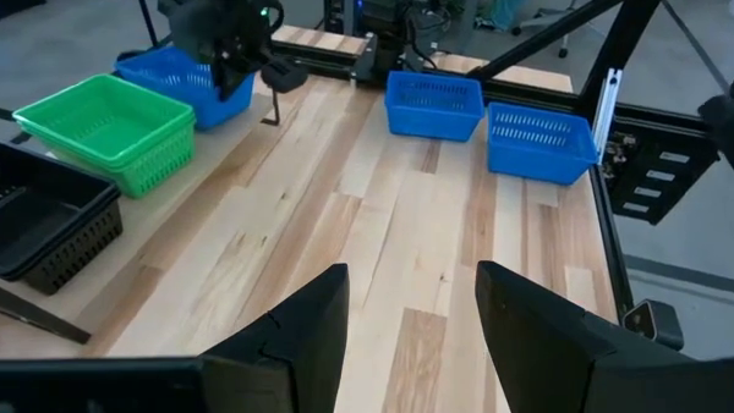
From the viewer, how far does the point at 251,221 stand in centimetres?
49.9

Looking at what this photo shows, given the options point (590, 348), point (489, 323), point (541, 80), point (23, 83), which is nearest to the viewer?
point (590, 348)

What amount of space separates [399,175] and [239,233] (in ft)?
0.778

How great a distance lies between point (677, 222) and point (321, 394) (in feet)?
7.535

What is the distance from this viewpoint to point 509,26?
304.7 cm

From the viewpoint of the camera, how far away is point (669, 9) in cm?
364.1

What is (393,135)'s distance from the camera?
646mm

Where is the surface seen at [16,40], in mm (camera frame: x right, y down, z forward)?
(-2218, -1049, 2550)

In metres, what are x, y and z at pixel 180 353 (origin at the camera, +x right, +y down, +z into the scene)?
(-0.179, 0.141, 0.379)

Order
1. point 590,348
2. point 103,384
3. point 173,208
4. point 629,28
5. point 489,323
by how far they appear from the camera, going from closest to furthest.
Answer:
point 103,384 < point 590,348 < point 489,323 < point 173,208 < point 629,28

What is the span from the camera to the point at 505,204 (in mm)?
550

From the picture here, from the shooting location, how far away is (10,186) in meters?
0.419

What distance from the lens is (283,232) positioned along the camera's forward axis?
1.610ft

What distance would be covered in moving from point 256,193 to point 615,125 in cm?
63.2

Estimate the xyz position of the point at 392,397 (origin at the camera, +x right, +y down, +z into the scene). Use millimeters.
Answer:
(23, 177, 362)

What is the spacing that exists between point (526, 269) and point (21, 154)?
55.8 cm

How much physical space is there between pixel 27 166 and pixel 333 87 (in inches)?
18.62

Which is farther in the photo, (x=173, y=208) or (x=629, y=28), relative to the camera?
(x=629, y=28)

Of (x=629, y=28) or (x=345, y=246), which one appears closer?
(x=345, y=246)

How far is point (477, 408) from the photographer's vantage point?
35.9 cm

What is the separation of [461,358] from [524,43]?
0.519 meters

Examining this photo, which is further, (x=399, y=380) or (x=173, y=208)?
(x=173, y=208)

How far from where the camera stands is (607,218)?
543 millimetres
